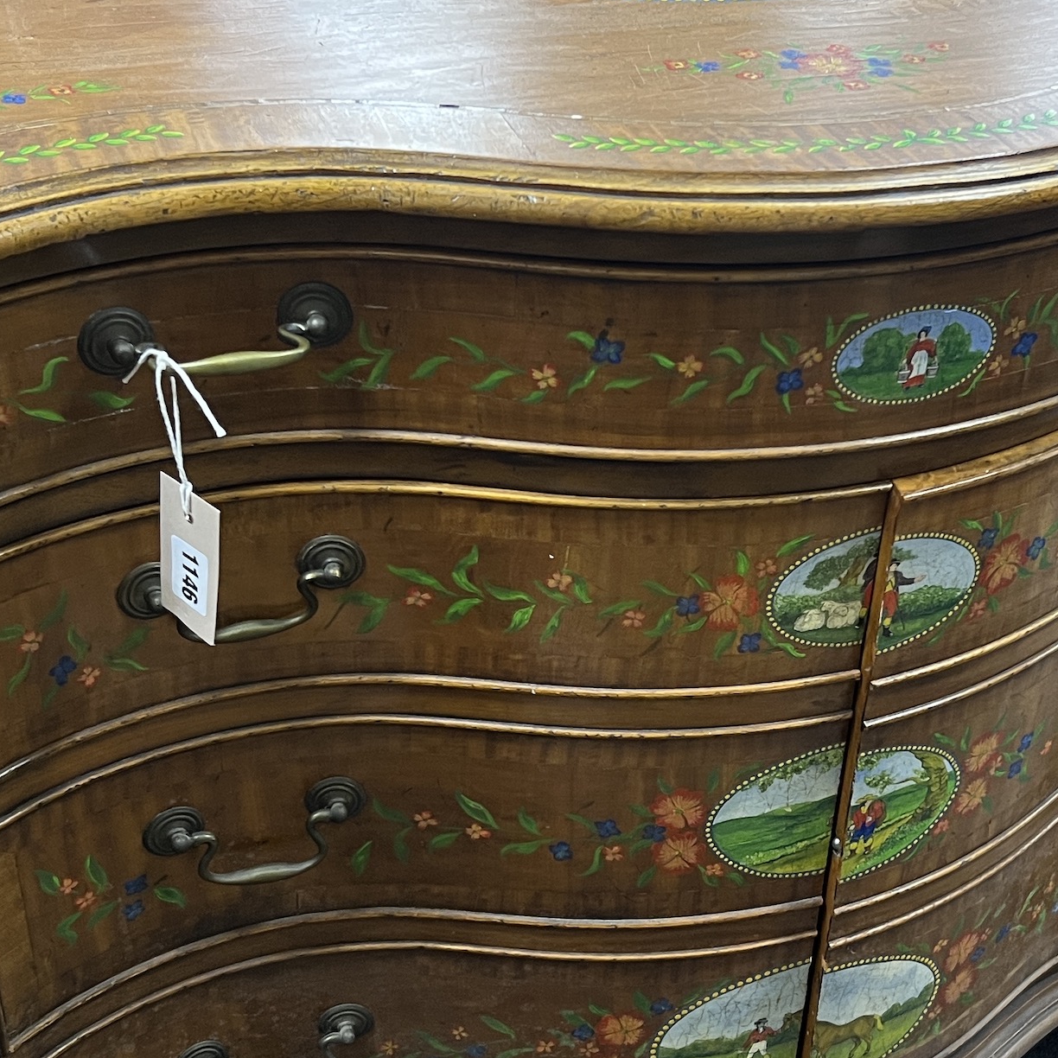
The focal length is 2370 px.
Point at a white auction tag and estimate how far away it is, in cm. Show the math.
Pixel: (189, 557)
Endpoints: (175, 480), (205, 640)
Size in pixels = sqrt((205 - 175)**2 + (640 - 480)**2) = 163 px
Actual size ~ 7.4 cm
Depth = focal length * actual size / size in pixels = 2370 * 7.4 / 163 = 107.6 cm
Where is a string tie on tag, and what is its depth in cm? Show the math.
Pixel: (175, 407)
Endpoints: (157, 349), (189, 515)
Size in pixels = sqrt((189 - 157)**2 + (515 - 349)**2) = 169 px
Actual size ~ 7.4 cm
Depth = focal length * actual size / size in pixels = 2370 * 7.4 / 169 = 103.8 cm
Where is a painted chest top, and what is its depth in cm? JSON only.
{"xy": [577, 9], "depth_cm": 117.2}
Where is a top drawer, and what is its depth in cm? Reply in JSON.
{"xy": [716, 334], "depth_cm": 107.1}
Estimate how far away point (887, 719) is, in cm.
124.5
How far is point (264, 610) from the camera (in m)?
1.140
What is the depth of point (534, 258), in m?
1.037
